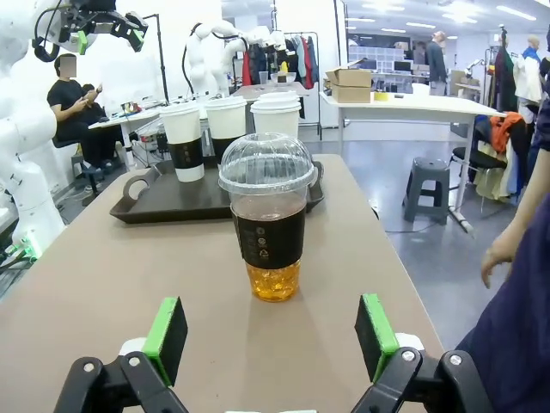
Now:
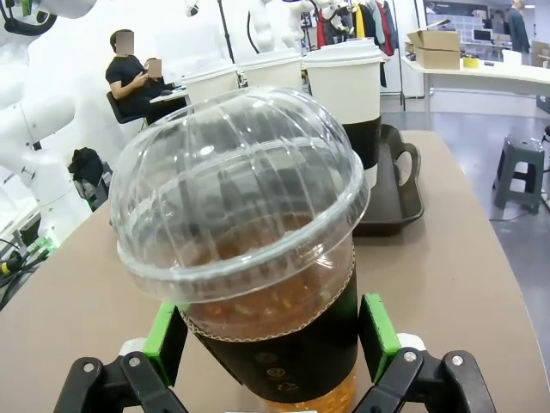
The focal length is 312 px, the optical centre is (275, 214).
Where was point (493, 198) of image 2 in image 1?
[403, 213]
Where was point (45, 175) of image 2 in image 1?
[30, 183]
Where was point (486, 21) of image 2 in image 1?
[408, 53]
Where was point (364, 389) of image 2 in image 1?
[298, 280]
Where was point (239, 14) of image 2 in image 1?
[176, 47]
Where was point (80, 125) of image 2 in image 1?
hidden
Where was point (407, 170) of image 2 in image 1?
[316, 179]
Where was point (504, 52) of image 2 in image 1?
[413, 85]
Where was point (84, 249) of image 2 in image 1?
[85, 236]
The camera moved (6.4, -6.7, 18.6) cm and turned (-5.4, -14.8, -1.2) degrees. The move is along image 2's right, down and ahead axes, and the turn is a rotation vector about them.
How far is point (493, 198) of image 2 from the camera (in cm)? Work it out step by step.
In image 1: (403, 213)
Lens distortion: too large to triangulate
Depth by eye ≈ 169.2 cm
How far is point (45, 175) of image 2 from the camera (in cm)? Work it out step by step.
In image 1: (30, 183)
Lens distortion: too large to triangulate
Depth by eye ≈ 54.4 cm
